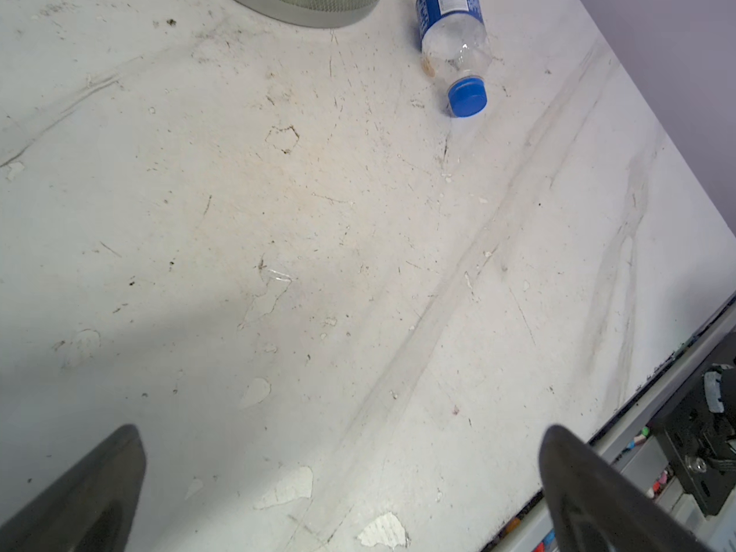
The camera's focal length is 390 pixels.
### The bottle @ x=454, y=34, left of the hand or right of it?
Right.

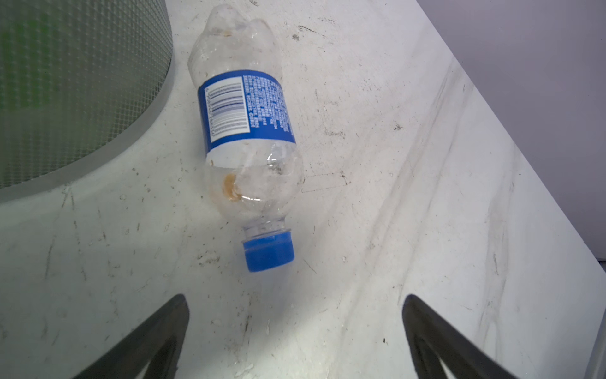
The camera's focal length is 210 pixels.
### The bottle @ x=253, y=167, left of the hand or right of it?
Left.

